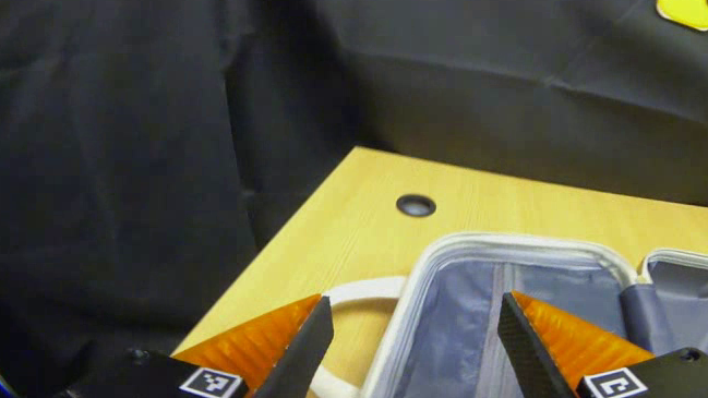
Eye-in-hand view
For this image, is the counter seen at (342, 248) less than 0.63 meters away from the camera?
Yes
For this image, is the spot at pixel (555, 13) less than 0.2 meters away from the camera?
No
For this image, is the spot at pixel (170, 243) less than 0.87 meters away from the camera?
Yes
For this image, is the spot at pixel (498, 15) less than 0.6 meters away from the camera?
Yes
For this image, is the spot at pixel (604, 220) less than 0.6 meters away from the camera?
Yes
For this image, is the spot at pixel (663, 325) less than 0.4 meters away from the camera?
Yes
